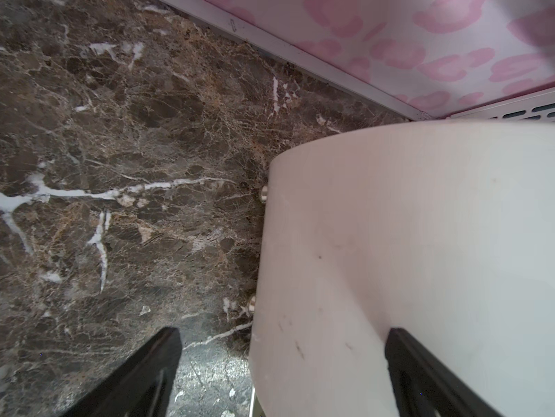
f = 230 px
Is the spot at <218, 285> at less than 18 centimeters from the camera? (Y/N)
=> N
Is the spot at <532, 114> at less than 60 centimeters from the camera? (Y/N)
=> Y
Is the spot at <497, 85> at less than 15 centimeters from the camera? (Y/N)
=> N
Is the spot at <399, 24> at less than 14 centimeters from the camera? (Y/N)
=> N
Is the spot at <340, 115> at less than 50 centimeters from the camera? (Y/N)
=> Y
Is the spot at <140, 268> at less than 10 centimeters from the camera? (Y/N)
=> N
